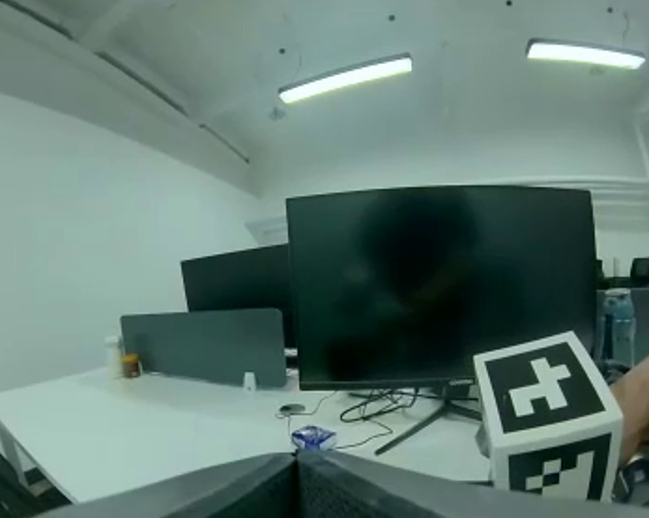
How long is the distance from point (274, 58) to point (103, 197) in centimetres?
216.1

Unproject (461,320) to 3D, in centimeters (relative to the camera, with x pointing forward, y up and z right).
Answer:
(48.0, -10.4, 24.6)

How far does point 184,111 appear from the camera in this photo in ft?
9.72

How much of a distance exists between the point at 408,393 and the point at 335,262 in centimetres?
39.7

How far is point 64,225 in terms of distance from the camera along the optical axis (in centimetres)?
148.4

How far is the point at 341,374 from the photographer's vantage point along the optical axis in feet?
1.61

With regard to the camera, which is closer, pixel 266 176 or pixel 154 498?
pixel 154 498

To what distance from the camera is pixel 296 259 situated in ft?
1.67

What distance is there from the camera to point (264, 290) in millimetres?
984

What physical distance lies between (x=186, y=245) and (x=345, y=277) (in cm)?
256.6

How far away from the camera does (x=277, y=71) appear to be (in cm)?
289.0

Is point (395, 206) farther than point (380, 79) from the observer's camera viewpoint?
No

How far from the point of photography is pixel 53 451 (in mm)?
338

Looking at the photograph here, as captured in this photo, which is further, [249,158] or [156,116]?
[249,158]

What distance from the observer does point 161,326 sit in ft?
3.10

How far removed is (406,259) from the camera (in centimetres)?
49.4

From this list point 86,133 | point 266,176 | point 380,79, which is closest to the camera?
point 86,133

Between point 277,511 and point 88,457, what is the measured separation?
0.59 m

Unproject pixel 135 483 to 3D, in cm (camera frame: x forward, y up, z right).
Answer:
(30.3, -35.4, -30.2)

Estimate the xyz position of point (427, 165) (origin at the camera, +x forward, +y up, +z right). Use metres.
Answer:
(3.334, 1.128, 1.221)

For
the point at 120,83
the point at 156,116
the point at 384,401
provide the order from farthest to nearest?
1. the point at 156,116
2. the point at 120,83
3. the point at 384,401

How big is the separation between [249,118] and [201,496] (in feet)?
13.58

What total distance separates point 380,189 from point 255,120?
3.72m
